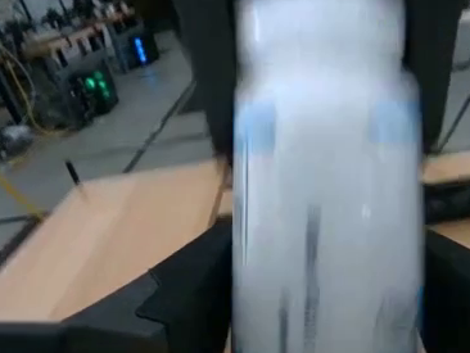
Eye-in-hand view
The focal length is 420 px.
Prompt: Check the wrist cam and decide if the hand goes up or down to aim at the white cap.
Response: That's a move up.

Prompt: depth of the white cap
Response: 7.9 centimeters, roughly.

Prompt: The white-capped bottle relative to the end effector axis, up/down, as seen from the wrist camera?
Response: 3.4 centimeters up.

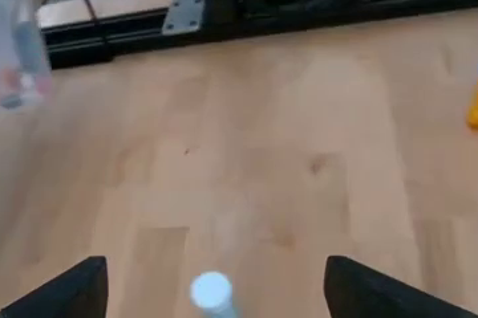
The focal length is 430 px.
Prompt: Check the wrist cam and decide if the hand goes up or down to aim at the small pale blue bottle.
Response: That's a move down.

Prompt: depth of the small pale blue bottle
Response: 28.1 centimeters, roughly.

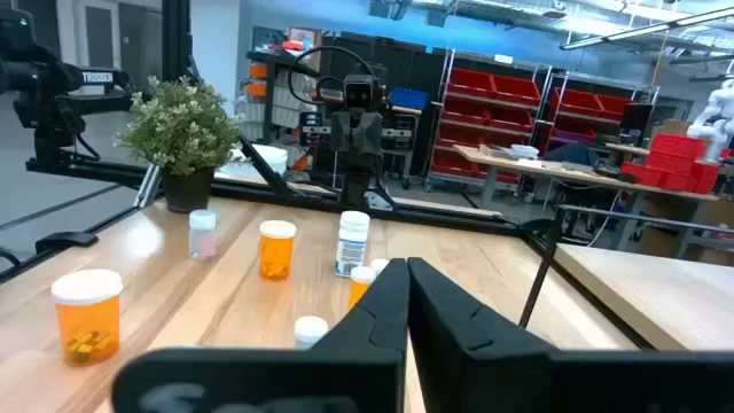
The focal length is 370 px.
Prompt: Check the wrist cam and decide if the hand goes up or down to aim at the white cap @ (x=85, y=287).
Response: That's a move down.

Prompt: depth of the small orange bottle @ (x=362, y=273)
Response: 39.7 centimeters, roughly.

